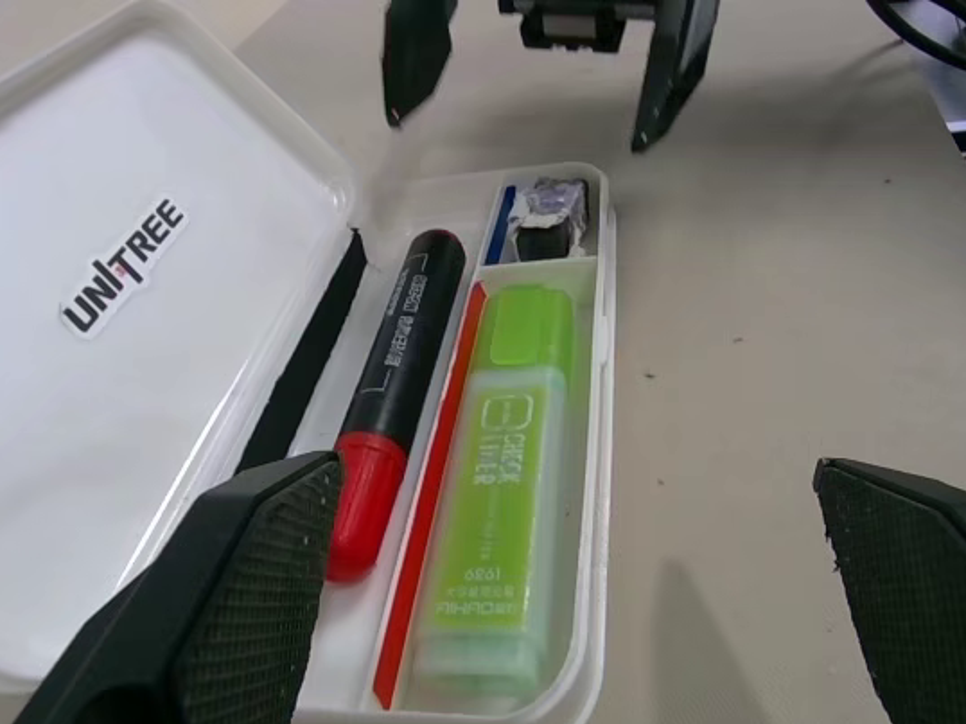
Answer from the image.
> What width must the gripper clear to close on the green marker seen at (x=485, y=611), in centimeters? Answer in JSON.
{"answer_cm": 2.5}
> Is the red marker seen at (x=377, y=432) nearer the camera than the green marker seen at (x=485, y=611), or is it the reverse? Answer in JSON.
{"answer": "green marker"}
